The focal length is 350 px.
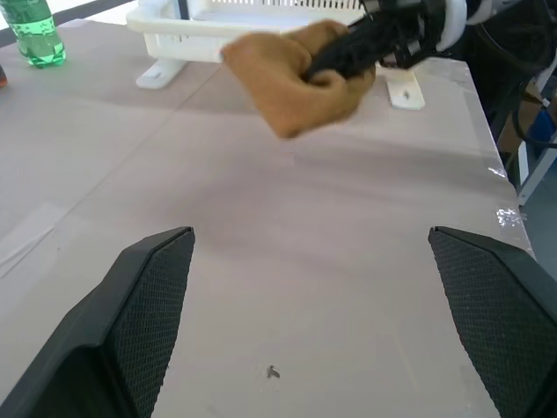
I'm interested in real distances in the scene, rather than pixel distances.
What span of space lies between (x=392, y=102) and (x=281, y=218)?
259 millimetres

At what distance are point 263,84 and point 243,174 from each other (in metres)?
0.115

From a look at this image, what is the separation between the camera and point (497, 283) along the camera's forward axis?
0.071 m

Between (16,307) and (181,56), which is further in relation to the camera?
(181,56)

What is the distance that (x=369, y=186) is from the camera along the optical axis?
0.324 meters

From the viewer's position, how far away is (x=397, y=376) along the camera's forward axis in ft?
0.651

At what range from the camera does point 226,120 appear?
416 millimetres

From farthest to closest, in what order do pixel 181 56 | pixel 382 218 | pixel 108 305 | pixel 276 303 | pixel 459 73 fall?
1. pixel 459 73
2. pixel 181 56
3. pixel 382 218
4. pixel 276 303
5. pixel 108 305

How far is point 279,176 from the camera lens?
1.100 ft

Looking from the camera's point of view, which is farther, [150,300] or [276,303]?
[276,303]

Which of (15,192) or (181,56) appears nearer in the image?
(15,192)

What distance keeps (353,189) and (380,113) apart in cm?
15.8

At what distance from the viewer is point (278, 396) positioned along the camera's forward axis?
19.0 cm

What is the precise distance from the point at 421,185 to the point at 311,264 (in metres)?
0.148

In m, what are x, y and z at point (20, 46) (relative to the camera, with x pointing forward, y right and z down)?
(0.512, -0.386, -0.244)

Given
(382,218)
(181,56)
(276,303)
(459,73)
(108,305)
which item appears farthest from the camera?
(459,73)

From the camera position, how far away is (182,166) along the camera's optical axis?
34.7 cm

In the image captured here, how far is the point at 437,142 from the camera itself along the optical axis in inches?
15.21

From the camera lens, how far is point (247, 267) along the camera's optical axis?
0.254m

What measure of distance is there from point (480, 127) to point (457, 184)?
131 mm

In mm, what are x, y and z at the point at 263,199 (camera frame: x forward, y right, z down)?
(310, -14, -9)

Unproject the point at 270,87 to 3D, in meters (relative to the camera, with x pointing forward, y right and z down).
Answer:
(0.236, -0.006, -0.083)

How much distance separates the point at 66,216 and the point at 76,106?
21.5 cm
